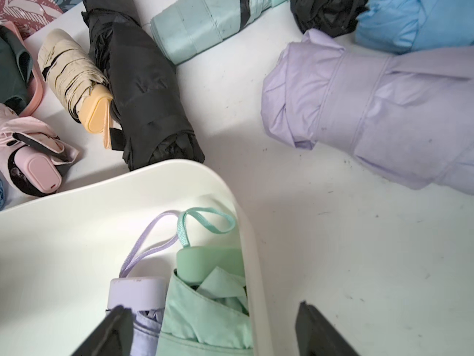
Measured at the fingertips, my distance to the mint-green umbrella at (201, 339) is 2.7 inches.
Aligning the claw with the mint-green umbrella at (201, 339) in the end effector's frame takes 0.3 inches left and 2.4 inches down.
